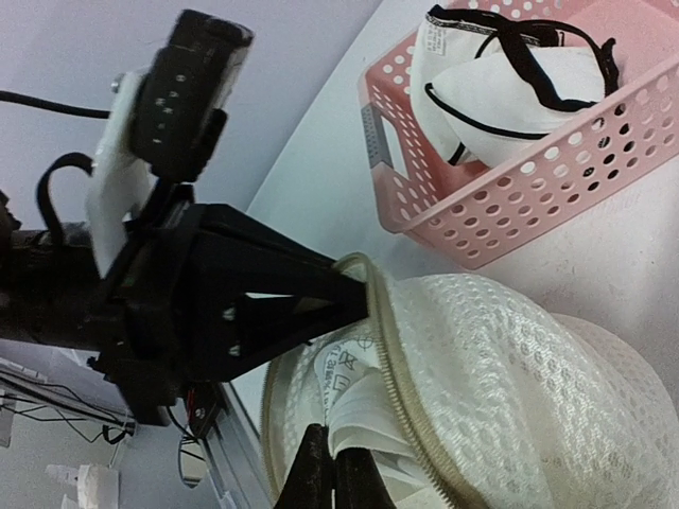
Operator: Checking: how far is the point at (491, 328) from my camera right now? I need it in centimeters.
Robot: About 12.4 centimeters.
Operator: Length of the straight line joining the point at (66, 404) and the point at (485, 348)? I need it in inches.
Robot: About 28.5 inches, straight-line.
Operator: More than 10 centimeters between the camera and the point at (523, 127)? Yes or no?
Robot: yes
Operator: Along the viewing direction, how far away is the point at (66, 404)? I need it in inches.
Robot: 20.3 inches or so.
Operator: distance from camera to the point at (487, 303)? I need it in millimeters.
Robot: Estimated at 132 millimeters.
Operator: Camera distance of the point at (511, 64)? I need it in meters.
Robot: Roughly 0.227 meters from the viewpoint.
